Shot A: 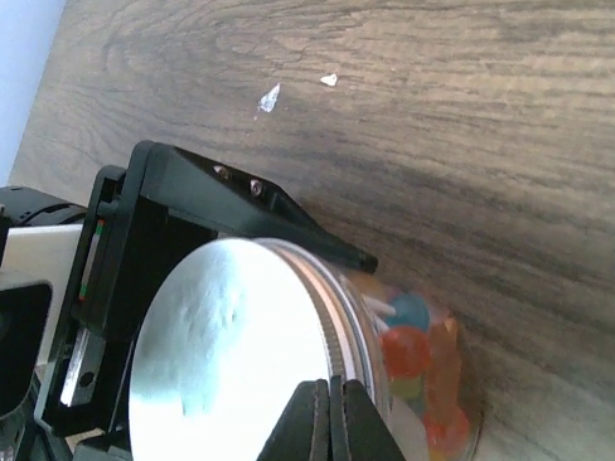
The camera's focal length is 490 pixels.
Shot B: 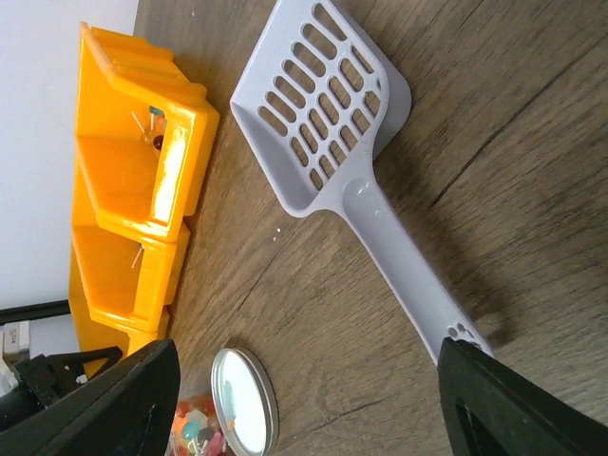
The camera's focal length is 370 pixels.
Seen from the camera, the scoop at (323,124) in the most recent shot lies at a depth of 20.4 cm.
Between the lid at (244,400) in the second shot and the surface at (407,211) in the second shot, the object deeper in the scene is the lid at (244,400) in the second shot.
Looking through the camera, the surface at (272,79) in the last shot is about 21.7 cm away.
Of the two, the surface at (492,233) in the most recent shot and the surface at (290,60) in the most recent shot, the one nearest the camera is the surface at (492,233) in the most recent shot.
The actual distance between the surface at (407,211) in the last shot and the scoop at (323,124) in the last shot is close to 7.2 cm.
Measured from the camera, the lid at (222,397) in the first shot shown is 12.0 cm away.
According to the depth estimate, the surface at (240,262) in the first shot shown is 12.6 cm from the camera.
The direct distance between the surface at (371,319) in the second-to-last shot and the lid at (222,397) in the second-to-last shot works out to 4.1 cm.
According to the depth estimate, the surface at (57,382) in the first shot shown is 18.1 cm from the camera.
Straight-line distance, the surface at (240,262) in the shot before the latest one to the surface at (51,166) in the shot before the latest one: 46.1 cm.
